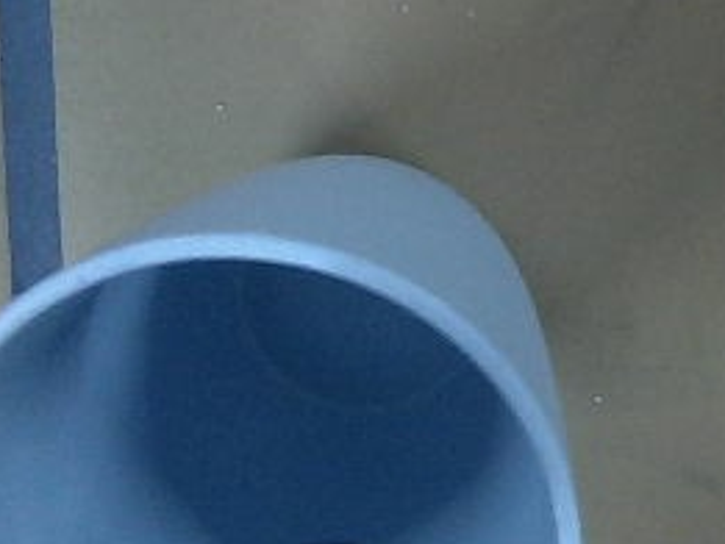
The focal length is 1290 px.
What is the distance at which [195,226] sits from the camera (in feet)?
0.52

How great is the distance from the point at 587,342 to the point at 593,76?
0.05 metres

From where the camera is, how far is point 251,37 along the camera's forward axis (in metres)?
0.24

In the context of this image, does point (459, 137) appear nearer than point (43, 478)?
No

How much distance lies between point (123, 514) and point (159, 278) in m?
0.04

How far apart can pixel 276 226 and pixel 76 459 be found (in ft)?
0.20

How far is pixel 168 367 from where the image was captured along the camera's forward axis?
0.23 m

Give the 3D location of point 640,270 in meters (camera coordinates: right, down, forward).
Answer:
(0.053, 0.000, 0.244)

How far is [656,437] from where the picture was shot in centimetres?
25.3

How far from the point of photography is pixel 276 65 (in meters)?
0.24

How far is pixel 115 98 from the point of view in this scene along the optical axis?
24.8cm

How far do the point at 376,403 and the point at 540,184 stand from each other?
0.05m

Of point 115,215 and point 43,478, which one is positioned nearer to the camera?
point 43,478

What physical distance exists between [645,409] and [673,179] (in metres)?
0.05

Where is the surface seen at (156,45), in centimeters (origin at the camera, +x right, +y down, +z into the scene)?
(-3.8, -4.2, 24.4)

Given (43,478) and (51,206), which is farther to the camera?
(51,206)

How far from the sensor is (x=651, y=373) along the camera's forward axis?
0.25 metres

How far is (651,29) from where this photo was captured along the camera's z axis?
23.0 cm

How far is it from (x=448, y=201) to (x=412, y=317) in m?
0.03

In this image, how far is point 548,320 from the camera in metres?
0.25

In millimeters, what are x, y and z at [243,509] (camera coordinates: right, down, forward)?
(-19, 39, 226)
